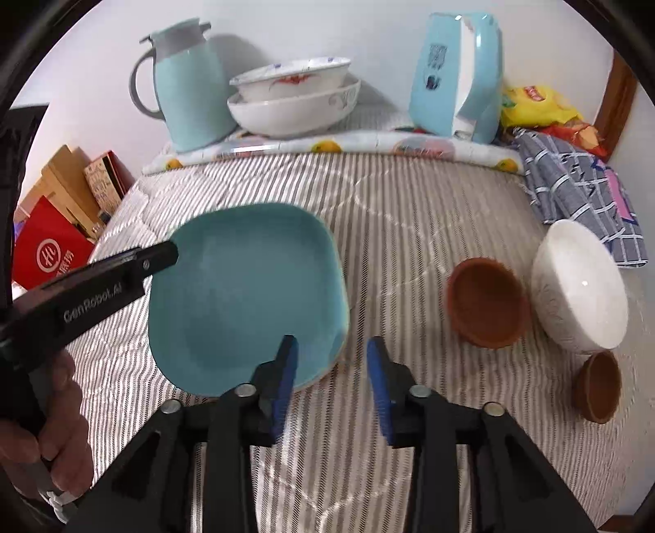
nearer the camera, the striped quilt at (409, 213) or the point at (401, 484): The point at (401, 484).
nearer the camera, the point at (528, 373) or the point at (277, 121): The point at (528, 373).
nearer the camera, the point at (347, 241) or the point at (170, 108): The point at (347, 241).
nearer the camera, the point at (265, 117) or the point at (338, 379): The point at (338, 379).
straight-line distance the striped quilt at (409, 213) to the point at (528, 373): 0.188 meters.
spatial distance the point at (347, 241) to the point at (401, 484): 0.205 meters.
